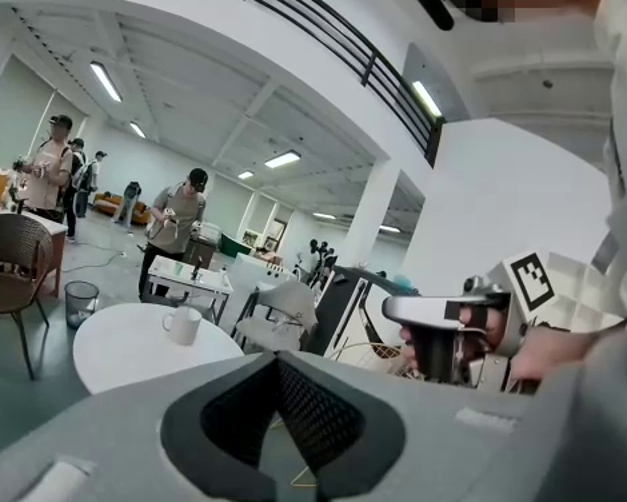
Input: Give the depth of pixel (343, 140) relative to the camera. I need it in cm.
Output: 269.9
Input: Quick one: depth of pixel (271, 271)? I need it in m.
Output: 4.603
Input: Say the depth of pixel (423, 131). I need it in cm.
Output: 277.1
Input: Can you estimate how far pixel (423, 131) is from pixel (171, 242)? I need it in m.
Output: 3.751
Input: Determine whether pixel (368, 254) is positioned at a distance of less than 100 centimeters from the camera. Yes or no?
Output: No.
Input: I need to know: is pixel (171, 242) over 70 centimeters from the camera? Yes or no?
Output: Yes.
